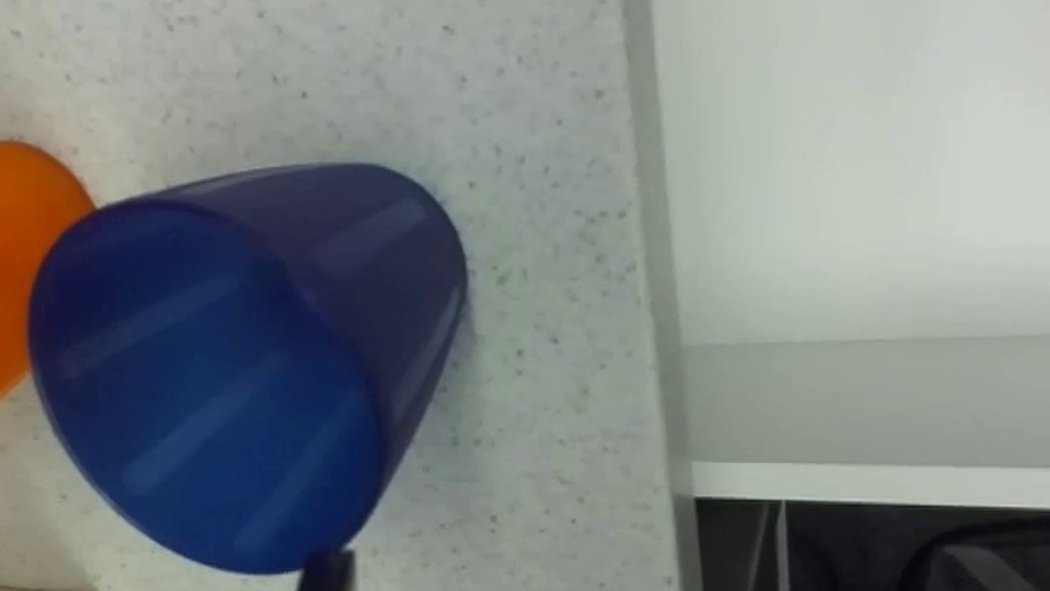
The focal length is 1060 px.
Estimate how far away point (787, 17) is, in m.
0.34
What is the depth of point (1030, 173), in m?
0.33
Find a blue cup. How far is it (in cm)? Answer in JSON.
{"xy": [248, 298], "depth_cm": 25.4}
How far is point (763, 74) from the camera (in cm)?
34.8
